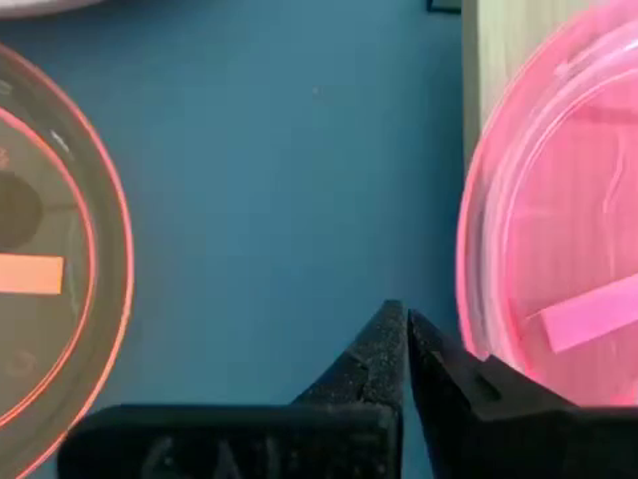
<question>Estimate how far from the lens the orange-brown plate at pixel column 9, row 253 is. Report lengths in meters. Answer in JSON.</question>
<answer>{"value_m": 0.149}</answer>
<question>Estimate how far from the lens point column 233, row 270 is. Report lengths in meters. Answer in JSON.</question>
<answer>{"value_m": 0.154}</answer>
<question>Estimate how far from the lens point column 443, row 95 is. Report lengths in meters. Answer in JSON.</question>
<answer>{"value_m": 0.164}</answer>
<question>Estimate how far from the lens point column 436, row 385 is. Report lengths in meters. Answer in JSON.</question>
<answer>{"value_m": 0.075}</answer>
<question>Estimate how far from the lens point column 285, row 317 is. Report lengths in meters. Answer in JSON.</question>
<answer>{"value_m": 0.153}</answer>
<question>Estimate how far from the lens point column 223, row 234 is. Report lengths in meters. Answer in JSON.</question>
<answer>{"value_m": 0.155}</answer>
